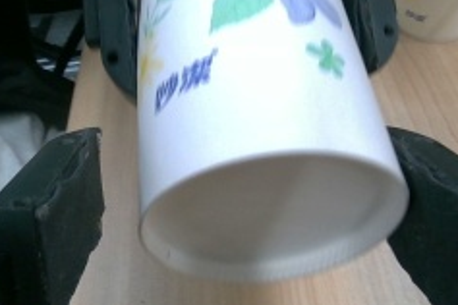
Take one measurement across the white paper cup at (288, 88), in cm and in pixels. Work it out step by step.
True size ≈ 5.2 cm
Opposite edges: (140, 92), (370, 87)
Size in pixels = √((370 − 140)² + (92 − 87)²) = 230 px
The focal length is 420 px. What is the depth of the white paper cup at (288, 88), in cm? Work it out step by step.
Distance from the camera = focal length × true size / size in pixels = 420 × 5.2 / 230 = 9.5 cm
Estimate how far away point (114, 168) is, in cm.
27.7
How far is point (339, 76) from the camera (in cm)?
8.8
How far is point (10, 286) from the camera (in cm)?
6.6
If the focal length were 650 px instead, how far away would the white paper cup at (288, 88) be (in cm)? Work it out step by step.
Distance from the camera = focal length × true size / size in pixels = 650 × 5.2 / 230 = 14.7 cm
